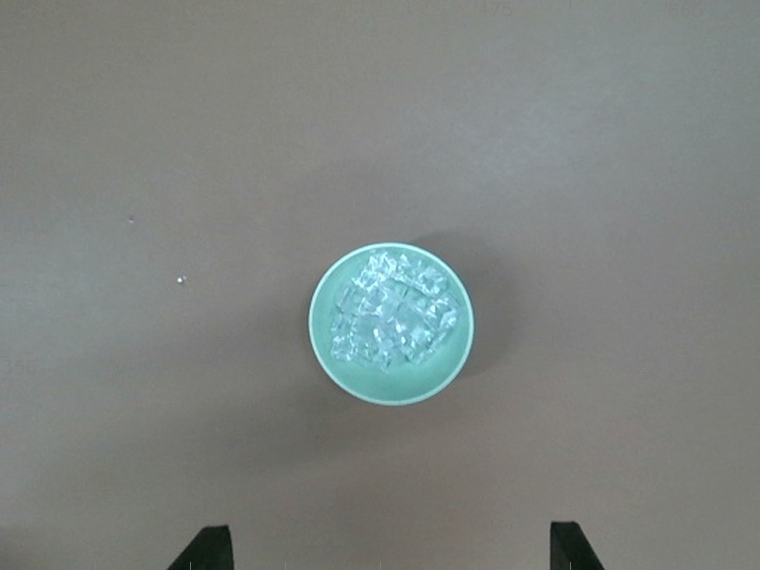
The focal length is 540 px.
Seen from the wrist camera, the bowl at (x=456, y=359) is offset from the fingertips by 3.8 cm to the right.
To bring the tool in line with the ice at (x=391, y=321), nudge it left.
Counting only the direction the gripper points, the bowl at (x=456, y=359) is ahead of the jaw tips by 28.3 cm.
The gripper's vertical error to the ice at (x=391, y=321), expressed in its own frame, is 3.8 cm up.
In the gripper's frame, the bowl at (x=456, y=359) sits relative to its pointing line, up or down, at 0.8 cm up.
